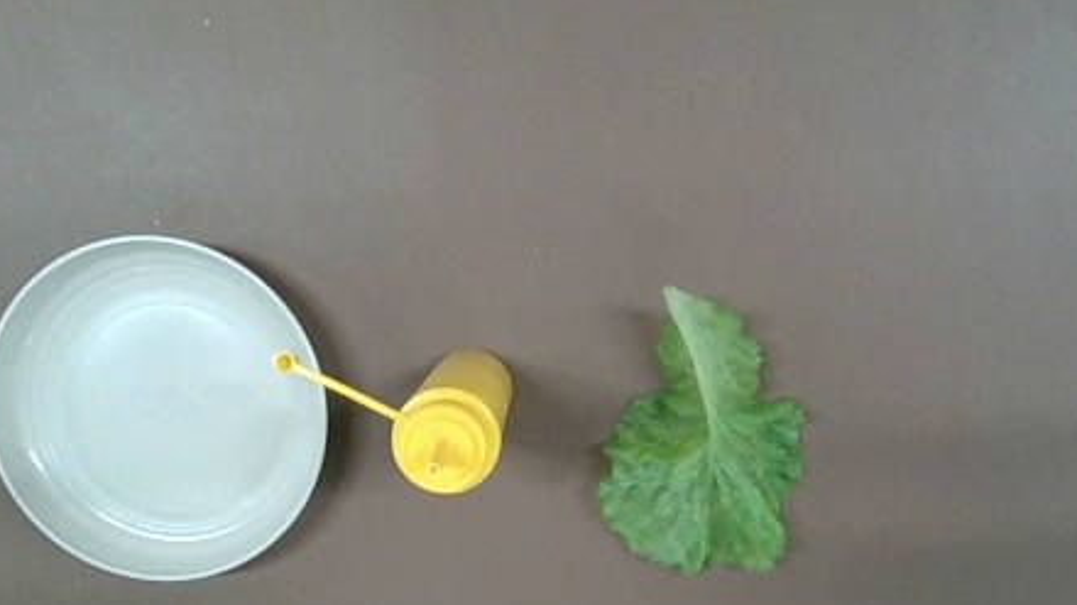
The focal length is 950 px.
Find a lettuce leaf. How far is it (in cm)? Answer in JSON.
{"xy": [706, 451], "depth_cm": 53.0}
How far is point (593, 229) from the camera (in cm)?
53.7
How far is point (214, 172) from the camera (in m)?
0.539
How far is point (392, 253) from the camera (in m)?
0.542
